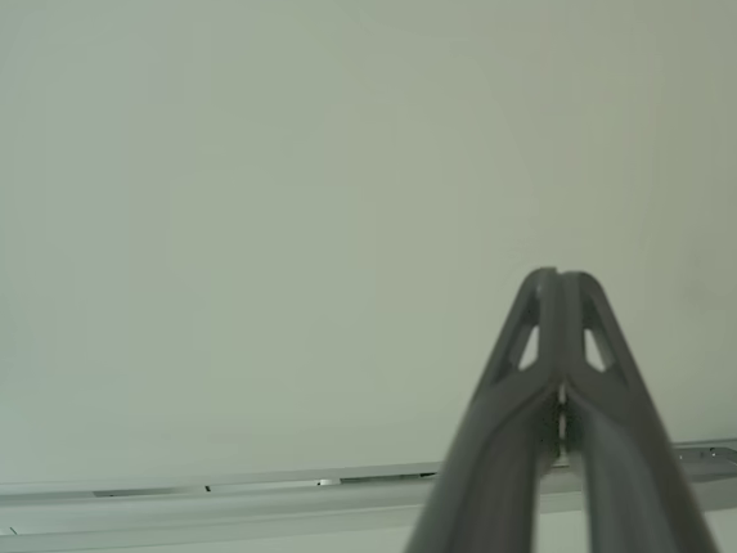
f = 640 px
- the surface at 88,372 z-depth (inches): 38
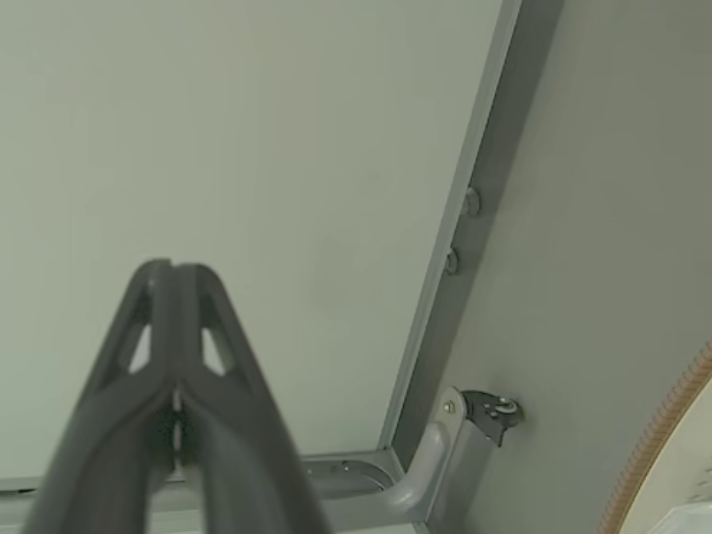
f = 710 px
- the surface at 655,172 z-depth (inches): 28
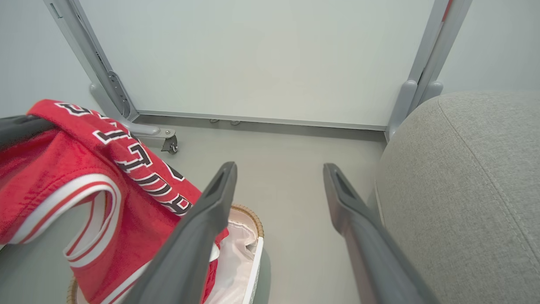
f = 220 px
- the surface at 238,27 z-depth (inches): 23
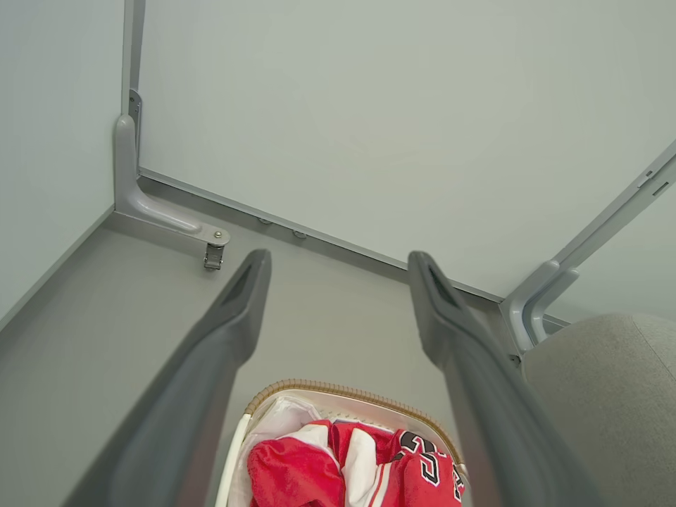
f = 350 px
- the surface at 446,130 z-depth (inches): 25
